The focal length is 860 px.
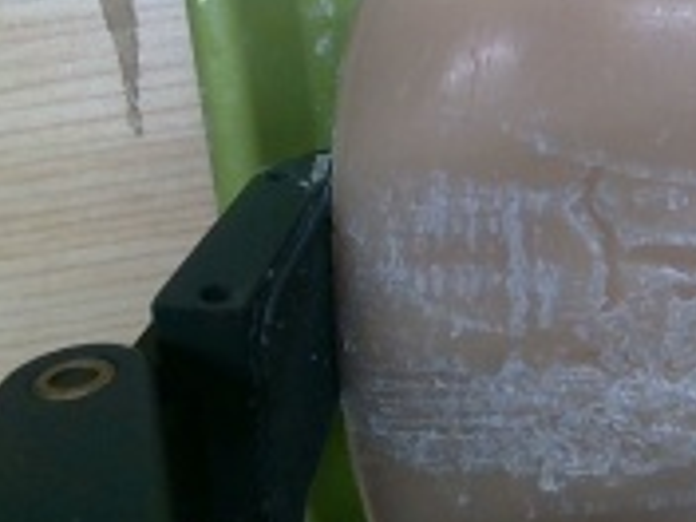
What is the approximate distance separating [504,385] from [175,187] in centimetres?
8.9

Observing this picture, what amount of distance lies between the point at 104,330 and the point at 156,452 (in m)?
0.10

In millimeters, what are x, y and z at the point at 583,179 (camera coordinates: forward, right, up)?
(74, 21, 7)

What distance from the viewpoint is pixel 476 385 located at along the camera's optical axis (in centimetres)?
8.2

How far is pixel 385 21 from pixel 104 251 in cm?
9.3

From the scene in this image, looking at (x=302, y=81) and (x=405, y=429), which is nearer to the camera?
(x=405, y=429)

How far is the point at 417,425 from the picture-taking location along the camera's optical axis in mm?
86

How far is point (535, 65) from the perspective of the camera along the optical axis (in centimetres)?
7.3

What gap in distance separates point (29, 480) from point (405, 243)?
3.6 centimetres

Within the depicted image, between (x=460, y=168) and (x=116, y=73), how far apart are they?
93 mm

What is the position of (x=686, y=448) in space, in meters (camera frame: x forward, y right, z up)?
(0.079, 0.032, -0.018)

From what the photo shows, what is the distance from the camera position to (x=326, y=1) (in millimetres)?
131

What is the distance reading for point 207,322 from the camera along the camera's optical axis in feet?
0.24

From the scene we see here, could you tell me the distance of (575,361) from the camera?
0.08 m

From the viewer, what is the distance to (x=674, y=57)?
71 millimetres

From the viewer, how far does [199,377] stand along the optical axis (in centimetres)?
7.6

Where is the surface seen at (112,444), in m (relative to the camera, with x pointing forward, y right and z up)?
(0.068, -0.017, -0.013)

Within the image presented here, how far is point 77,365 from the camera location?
7.8 centimetres

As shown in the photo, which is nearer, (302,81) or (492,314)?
(492,314)
